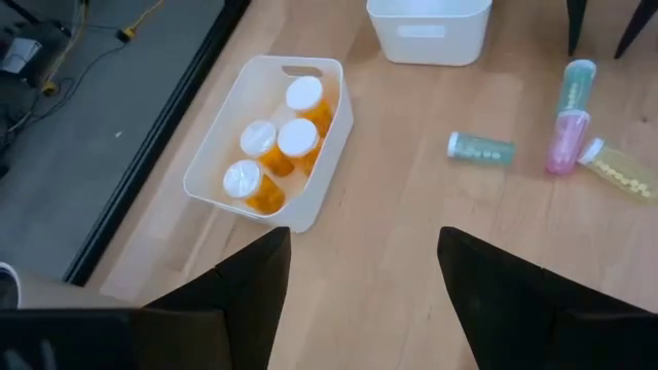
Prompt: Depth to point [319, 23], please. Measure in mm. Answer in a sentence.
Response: Measured from the camera, point [319, 23] is 545 millimeters away.

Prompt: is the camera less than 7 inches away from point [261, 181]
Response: Nope.

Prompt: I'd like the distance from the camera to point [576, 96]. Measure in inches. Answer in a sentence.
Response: Point [576, 96] lies at roughly 13.3 inches from the camera.

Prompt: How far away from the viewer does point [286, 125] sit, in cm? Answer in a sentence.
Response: Along the camera's viewing axis, point [286, 125] is 37.5 centimeters out.

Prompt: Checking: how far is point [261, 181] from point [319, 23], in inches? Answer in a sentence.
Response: The vector from point [261, 181] to point [319, 23] has a length of 12.9 inches.

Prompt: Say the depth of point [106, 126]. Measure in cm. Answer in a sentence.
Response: Point [106, 126] sits 208.4 centimeters from the camera.

